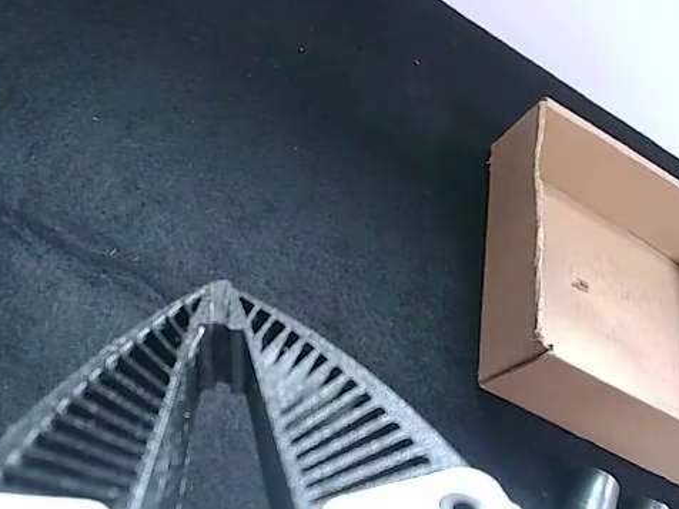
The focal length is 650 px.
What's the camera depth reading for the box at column 611, row 311?
A. 73.5 cm B. 158.0 cm C. 34.2 cm D. 15.9 cm
C
Where along the depth axis is the spot at column 641, row 100, counting from the camera?
A. 64.9 cm B. 96.8 cm C. 43.5 cm
C
Looking at this photo, what's the depth of the spot at column 624, row 187?
A. 35.8 cm B. 17.6 cm
A
Say the depth of the spot at column 77, row 278.
A. 41.9 cm B. 19.9 cm
B
